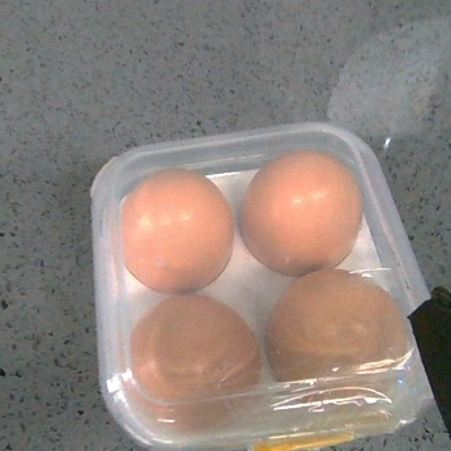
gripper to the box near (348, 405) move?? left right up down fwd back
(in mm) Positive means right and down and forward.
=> 45, 52, 18
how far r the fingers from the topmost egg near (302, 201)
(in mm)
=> 79
